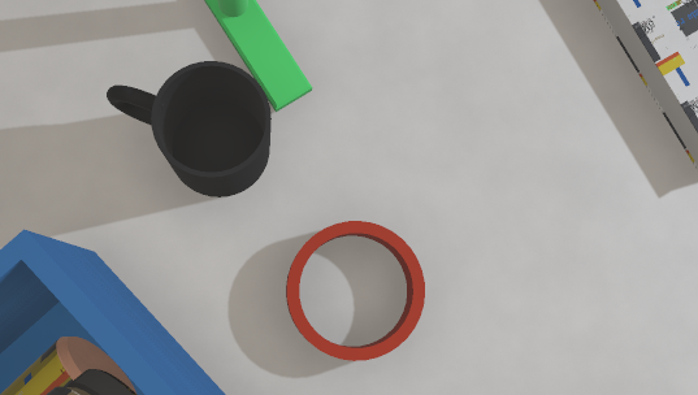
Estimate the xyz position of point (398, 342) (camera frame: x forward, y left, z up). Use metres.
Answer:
(0.554, -0.032, -0.096)

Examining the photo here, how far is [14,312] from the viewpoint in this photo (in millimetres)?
479

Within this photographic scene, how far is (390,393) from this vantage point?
57.3 cm

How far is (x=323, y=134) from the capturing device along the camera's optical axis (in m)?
0.591

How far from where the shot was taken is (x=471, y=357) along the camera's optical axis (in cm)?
58.2

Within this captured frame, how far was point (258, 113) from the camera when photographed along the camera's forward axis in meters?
0.557

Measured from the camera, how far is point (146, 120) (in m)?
0.553

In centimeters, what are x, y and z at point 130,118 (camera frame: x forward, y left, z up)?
(57.8, 15.1, 5.4)

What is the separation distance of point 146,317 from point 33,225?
0.360ft

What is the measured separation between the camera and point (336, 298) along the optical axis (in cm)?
57.7

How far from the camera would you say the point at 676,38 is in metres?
0.598
